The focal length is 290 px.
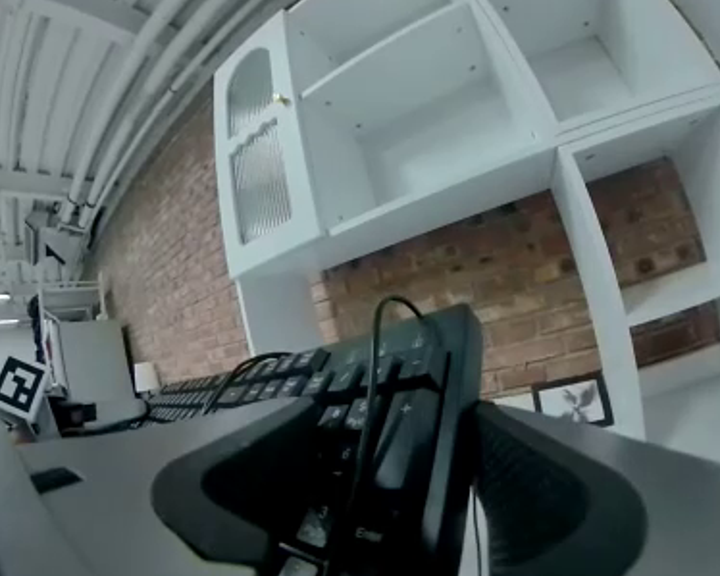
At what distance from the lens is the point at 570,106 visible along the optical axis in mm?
460

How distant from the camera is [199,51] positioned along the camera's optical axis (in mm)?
1165

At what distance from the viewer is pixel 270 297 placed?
0.748 metres

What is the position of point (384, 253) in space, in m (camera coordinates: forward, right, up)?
(0.809, 0.067, 0.097)

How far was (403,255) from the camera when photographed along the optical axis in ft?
2.550

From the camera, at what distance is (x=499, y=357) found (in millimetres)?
657

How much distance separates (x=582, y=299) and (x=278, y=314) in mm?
741

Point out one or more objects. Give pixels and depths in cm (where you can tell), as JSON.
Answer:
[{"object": "black cable", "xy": [372, 376]}, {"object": "keyboard", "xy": [403, 526], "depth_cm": 8.1}]

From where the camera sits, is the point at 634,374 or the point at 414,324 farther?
the point at 634,374

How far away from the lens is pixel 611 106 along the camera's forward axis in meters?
0.258

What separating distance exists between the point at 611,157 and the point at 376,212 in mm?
401

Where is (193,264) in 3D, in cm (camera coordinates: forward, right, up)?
(138.9, -83.9, 10.3)

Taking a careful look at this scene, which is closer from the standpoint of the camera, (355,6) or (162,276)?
(355,6)

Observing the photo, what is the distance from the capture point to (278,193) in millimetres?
580

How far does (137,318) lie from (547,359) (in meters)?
2.466

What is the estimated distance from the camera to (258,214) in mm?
616

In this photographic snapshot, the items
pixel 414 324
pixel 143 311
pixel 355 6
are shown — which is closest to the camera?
pixel 414 324

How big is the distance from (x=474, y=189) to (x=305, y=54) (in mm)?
575
